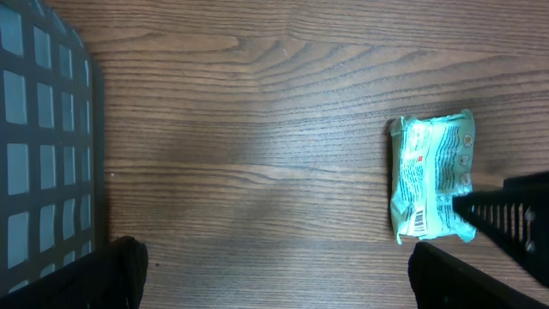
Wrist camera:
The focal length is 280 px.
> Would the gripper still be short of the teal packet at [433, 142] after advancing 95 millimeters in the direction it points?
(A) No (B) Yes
B
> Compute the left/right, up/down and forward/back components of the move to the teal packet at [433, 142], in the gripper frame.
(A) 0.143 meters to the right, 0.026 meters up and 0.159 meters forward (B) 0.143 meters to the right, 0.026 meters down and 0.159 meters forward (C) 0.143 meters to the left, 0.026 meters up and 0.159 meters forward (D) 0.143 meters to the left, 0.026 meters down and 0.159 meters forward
B
